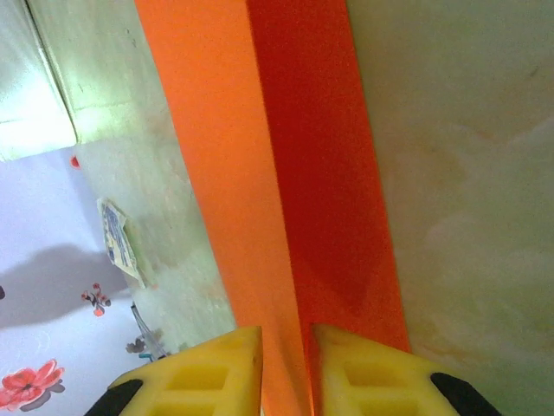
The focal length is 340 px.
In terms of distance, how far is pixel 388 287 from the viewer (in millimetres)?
78

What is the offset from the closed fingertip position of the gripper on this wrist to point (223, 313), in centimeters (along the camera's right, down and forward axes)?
(-3.4, 2.4, 10.1)

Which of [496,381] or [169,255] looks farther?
[169,255]

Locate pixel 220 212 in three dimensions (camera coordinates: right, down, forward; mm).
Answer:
(-24, 2, 140)

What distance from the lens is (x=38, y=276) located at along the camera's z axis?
628 millimetres

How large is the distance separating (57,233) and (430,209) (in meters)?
0.732

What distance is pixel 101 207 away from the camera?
0.443 meters

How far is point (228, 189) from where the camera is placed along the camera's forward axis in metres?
0.120

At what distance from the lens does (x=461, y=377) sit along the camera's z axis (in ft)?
0.235

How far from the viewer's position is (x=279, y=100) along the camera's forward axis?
0.073m

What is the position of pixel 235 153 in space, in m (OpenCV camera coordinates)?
(-0.013, -0.016, 0.101)

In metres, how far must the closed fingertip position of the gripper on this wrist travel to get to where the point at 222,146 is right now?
0.062

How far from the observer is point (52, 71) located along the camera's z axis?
16.73 inches

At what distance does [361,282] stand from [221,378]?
0.038 meters

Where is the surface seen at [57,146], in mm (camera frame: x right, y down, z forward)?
(-310, -87, 466)

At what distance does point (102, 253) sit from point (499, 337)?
2.434ft

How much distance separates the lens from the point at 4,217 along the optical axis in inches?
23.40

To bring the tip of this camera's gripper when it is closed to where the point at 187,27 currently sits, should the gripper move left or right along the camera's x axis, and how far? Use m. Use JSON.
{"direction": "left", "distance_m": 0.030}

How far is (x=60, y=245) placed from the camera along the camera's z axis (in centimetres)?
64.2

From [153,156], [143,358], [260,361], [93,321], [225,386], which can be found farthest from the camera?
[143,358]

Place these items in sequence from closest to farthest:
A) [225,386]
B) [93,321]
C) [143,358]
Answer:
[225,386] → [93,321] → [143,358]

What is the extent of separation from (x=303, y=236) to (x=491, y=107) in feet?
0.154

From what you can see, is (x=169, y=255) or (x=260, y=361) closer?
(x=260, y=361)

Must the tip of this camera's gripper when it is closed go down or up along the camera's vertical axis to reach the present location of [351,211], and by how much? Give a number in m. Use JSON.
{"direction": "up", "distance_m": 0.036}

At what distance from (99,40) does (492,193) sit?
0.770 feet

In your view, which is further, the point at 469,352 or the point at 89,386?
the point at 89,386
